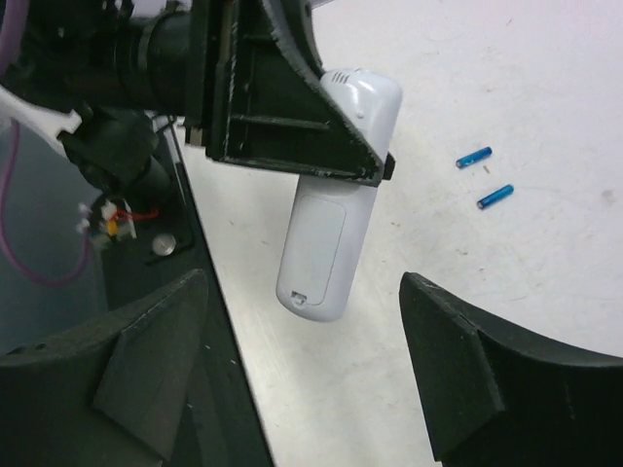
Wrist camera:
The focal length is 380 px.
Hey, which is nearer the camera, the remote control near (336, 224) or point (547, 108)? remote control near (336, 224)
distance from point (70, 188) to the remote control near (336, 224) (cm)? 50.4
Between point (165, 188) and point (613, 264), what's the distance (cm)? 51.4
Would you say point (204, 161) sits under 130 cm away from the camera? Yep
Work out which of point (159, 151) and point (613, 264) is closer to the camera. point (613, 264)
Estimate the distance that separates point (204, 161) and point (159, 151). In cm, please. 6.9
